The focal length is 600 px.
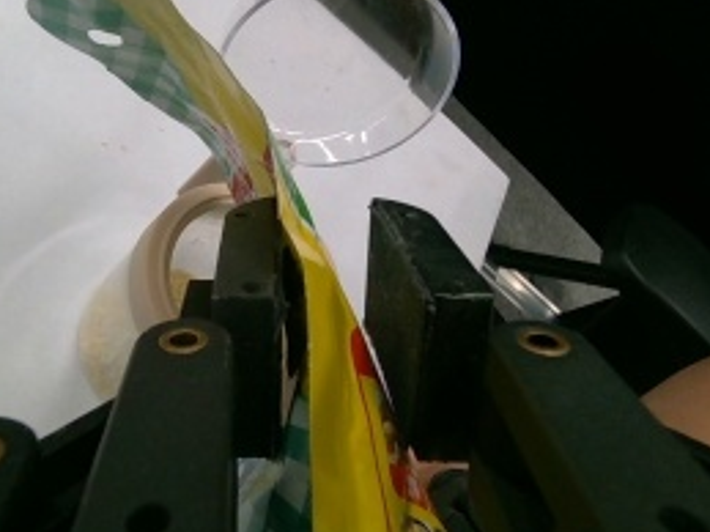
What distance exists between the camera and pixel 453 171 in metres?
0.46

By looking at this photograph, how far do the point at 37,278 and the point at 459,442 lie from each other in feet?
0.75

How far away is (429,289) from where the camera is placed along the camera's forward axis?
82 mm

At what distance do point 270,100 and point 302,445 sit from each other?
0.15 m

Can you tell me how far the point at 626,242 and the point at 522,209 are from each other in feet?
4.17

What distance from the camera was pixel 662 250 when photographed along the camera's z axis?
43.7 cm

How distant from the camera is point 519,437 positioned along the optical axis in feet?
0.23

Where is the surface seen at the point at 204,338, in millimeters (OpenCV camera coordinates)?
(-19, 9, 74)

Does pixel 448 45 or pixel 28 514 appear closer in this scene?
pixel 28 514

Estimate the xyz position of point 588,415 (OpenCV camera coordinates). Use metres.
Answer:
(0.024, 0.016, 0.068)

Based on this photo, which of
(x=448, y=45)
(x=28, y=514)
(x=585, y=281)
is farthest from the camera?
(x=585, y=281)

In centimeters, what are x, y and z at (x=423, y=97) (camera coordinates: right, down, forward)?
(2.3, -5.9, 21.2)

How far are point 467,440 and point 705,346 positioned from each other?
396 millimetres

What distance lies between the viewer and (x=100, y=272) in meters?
0.27

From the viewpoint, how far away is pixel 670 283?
42.6 centimetres

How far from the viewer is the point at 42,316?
0.25 metres

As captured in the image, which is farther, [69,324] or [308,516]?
[69,324]

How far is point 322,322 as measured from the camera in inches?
3.48

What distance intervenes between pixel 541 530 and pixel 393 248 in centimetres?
4.4

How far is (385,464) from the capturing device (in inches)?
3.32

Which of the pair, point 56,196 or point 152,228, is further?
point 56,196

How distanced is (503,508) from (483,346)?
20 mm

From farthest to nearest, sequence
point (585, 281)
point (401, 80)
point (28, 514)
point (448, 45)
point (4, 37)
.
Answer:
point (585, 281) → point (4, 37) → point (401, 80) → point (448, 45) → point (28, 514)
